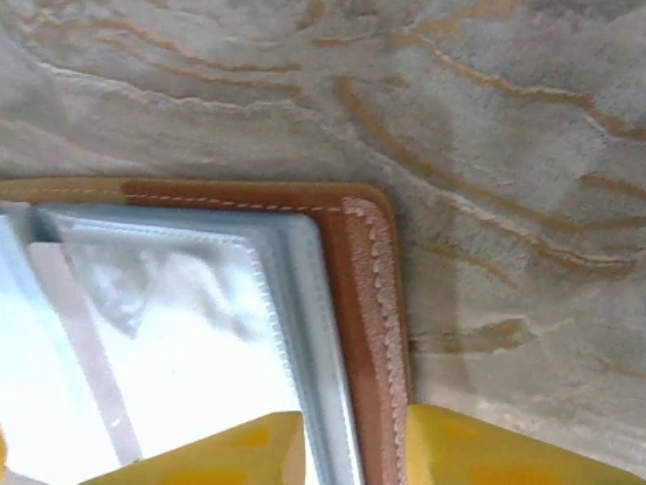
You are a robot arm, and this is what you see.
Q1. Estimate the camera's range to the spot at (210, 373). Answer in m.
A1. 0.112 m from the camera.

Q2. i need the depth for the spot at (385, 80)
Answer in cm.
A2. Estimated at 8.0 cm.

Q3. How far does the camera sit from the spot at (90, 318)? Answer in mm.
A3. Depth: 123 mm.

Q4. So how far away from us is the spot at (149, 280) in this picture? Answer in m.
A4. Roughly 0.106 m.

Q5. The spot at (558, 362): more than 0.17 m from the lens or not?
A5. No.

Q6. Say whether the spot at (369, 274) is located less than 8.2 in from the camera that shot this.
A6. Yes.

